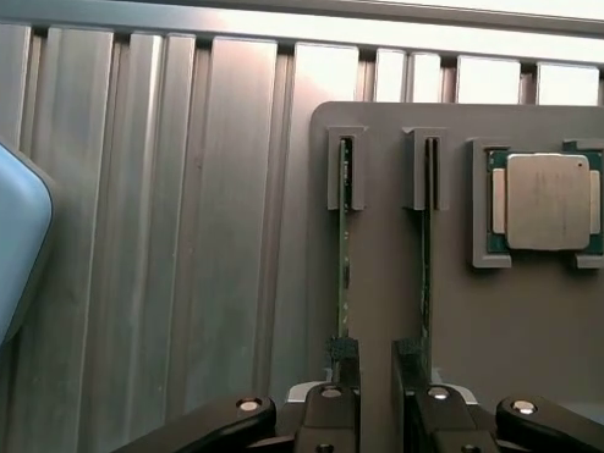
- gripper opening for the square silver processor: 0.038 meters
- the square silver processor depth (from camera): 0.213 meters
